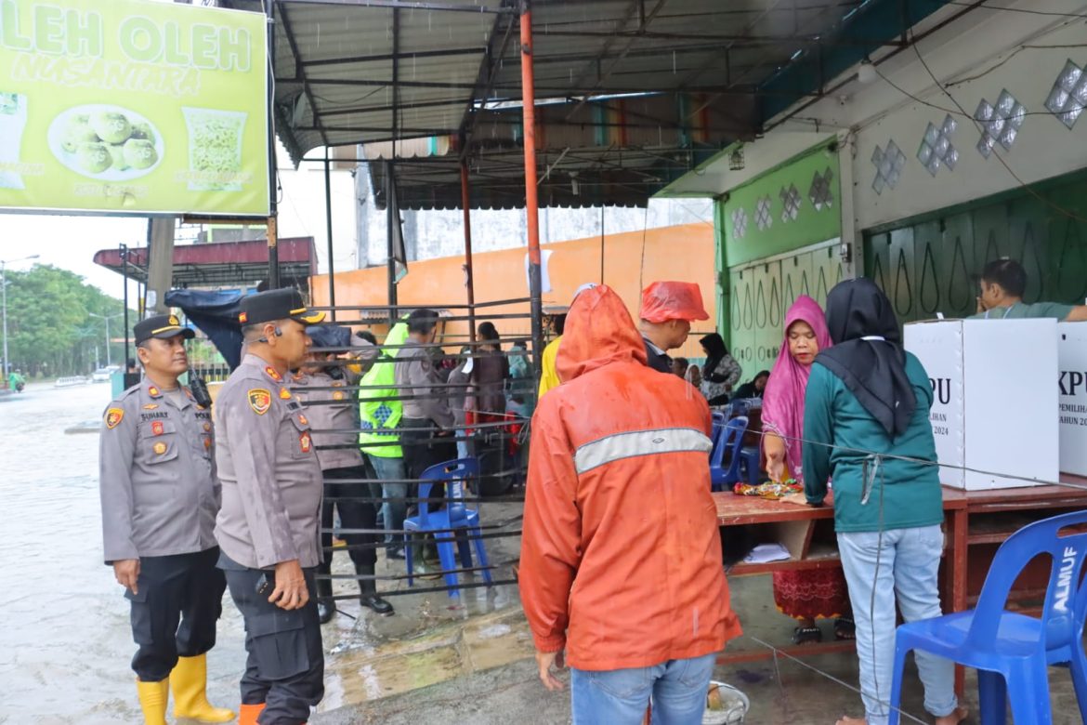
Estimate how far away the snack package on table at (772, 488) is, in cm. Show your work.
Endpoints: (733, 491), (802, 486)
True size ≈ 30.0 cm
Size in pixels = sqrt((802 - 733)^2 + (491 - 486)^2) = 69 px
Focal length ≈ 800 px
Distance = focal length * true size / size in pixels = 800 * 30.0 / 69 = 347.8 cm
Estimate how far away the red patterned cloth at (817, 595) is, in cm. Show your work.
Endpoints: (773, 591), (847, 592)
True size ≈ 34.9 cm
Size in pixels = sqrt((847 - 773)^2 + (592 - 591)^2) = 74 px
Distance = focal length * true size / size in pixels = 800 * 34.9 / 74 = 377.3 cm
